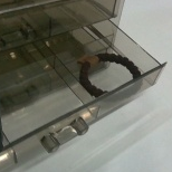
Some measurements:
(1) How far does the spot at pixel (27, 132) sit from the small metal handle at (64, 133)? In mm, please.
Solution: ~65 mm
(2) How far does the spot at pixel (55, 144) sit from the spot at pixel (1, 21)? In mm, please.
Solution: ~93 mm
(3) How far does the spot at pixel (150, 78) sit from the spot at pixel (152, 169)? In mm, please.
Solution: ~81 mm
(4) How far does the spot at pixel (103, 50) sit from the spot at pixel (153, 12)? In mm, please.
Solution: ~207 mm
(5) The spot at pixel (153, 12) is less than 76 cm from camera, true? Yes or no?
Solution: yes
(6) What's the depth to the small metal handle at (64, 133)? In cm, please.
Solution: ~17.3 cm
